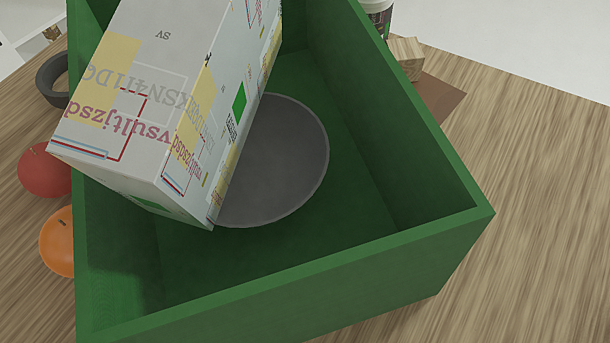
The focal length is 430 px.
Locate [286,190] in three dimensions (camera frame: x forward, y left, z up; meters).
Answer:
(0.433, 0.019, -0.019)

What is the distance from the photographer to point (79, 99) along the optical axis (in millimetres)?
224

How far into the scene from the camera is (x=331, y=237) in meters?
0.446

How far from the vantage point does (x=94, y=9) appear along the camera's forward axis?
0.464 m

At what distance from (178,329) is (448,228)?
17.6cm

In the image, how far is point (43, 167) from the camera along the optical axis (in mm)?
448

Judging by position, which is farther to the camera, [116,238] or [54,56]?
[54,56]

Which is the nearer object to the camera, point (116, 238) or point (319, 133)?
point (116, 238)

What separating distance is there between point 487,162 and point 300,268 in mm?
326

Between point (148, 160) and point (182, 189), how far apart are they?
47 mm

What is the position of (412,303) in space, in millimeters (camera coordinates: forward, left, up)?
(409, -103, -127)

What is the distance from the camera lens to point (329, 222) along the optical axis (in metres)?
0.456

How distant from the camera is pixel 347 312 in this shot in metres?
0.355

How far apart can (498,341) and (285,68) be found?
0.409 metres

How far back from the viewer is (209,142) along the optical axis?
28.7cm

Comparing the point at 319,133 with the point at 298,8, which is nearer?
the point at 319,133

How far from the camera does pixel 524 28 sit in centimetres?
184.6
